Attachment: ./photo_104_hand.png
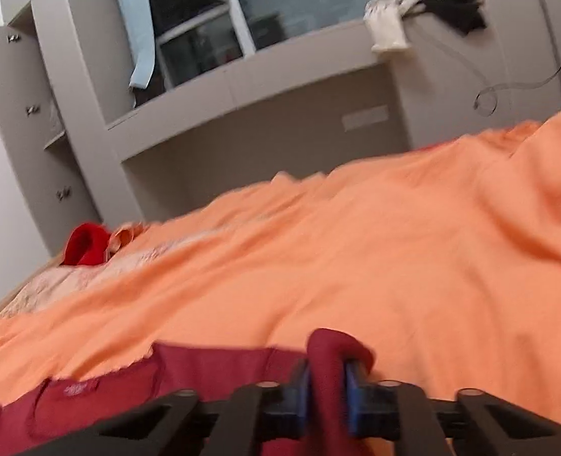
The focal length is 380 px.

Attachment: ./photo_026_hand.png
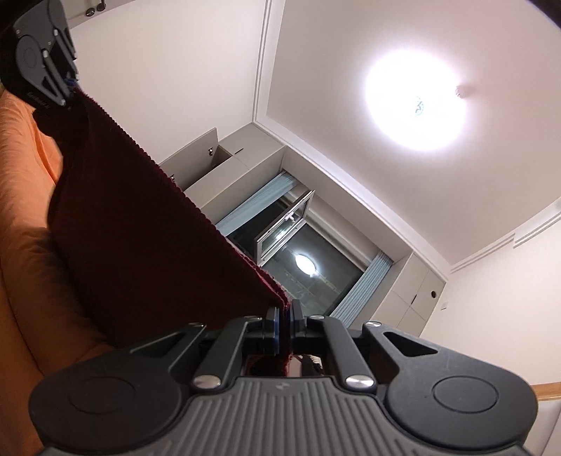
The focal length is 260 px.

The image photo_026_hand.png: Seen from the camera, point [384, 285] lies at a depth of 260.1cm.
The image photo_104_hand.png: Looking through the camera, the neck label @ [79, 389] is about 27.3cm away.
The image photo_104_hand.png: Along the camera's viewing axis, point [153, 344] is 27.8cm out.
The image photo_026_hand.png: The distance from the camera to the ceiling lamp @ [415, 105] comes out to 170.8cm.
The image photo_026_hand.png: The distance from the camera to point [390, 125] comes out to 202.5cm.
